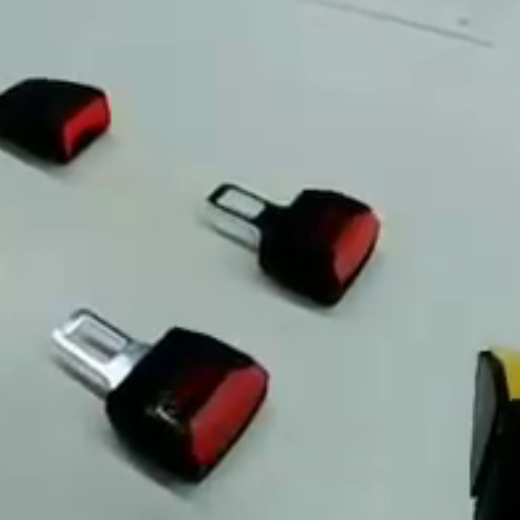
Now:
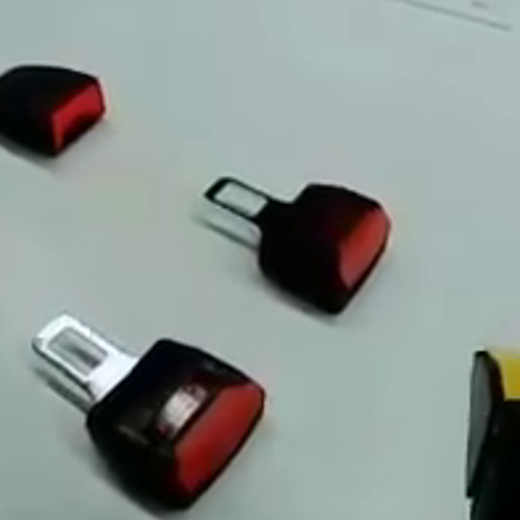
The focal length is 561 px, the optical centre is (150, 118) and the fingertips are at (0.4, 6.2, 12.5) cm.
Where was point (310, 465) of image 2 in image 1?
[309, 444]
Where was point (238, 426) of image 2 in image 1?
[245, 406]
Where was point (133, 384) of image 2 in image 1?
[148, 368]
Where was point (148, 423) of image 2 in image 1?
[166, 401]
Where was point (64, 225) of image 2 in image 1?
[75, 228]
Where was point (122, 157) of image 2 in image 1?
[128, 165]
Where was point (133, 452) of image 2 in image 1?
[151, 429]
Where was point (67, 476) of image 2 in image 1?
[84, 458]
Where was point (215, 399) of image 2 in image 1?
[224, 381]
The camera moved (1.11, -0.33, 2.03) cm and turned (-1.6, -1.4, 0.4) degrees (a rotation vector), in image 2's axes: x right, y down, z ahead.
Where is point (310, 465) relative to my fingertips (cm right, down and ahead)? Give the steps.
In image 1: (309, 444)
Lens distortion: too large to triangulate
Depth ≈ 17.0 cm
Right of the camera ≈ 5.8 cm
Down from the camera ≈ 12.7 cm
Offset = (right, down, depth) - fingertips = (5.8, 12.7, 17.0) - (0.4, 6.2, 12.5) = (5.4, 6.5, 4.5) cm
Is that point where the fingertips would close? no
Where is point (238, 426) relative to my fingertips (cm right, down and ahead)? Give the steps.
In image 1: (245, 406)
Lens distortion: too large to triangulate
Depth ≈ 16.9 cm
Right of the camera ≈ 3.0 cm
Down from the camera ≈ 10.5 cm
Offset = (right, down, depth) - fingertips = (3.0, 10.5, 16.9) - (0.4, 6.2, 12.5) = (2.6, 4.3, 4.4) cm
Is that point where the fingertips would close? no
